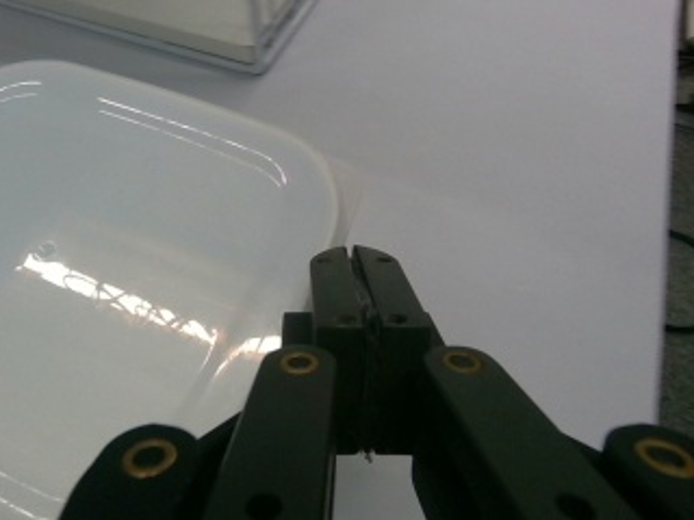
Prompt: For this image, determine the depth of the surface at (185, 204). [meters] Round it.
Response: I'd say 0.19 meters.

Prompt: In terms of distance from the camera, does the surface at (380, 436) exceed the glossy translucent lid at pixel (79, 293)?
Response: no

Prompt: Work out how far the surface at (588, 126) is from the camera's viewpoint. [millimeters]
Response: 225 millimeters from the camera.

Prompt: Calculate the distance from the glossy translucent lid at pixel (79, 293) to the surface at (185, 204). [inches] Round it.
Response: Best guess: 2 inches.

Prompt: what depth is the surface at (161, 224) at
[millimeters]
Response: Approximately 186 millimeters.

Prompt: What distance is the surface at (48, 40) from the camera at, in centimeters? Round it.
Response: About 24 centimeters from the camera.

